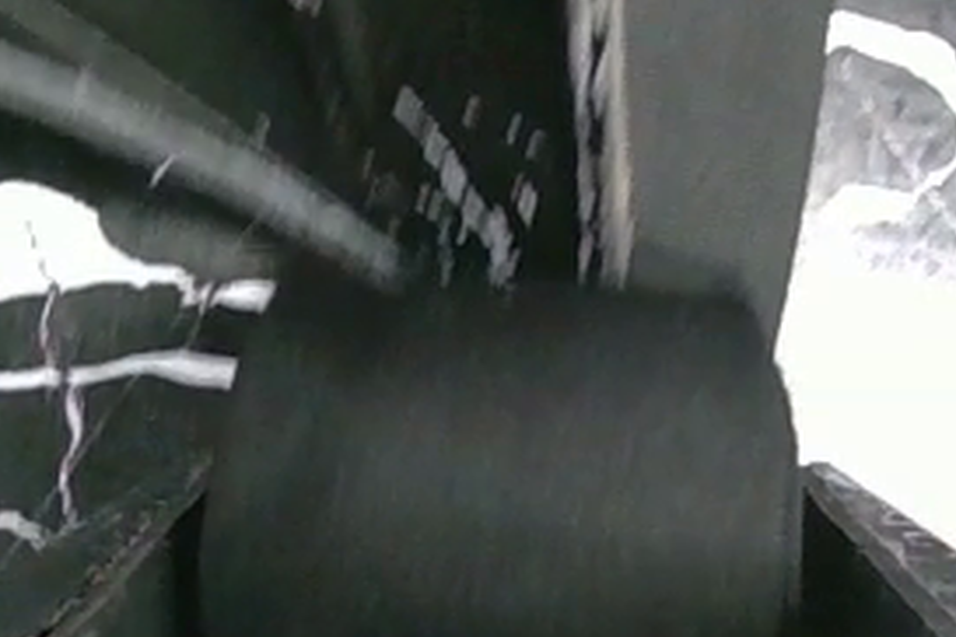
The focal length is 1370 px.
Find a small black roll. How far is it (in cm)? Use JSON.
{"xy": [502, 523], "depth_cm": 11.5}
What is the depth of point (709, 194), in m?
0.162
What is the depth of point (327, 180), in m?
0.127
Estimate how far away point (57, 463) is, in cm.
15.1
